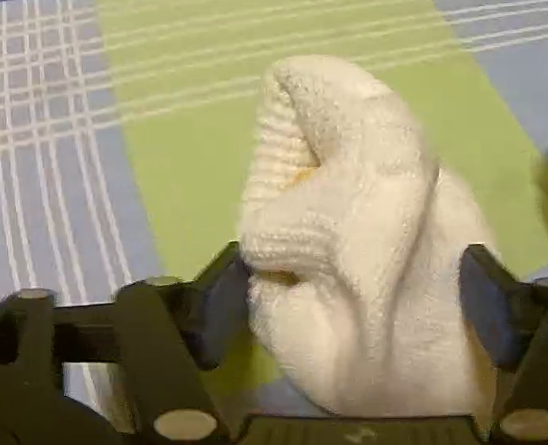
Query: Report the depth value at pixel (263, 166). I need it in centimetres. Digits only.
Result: 15.8
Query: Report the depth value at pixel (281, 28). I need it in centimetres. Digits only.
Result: 22.9
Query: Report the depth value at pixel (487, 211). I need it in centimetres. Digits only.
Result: 20.0
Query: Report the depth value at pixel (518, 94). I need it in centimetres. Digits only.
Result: 22.8
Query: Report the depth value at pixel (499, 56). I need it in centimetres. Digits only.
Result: 23.8
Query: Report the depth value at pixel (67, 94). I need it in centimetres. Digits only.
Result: 20.1
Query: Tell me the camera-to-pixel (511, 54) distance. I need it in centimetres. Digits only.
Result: 24.0
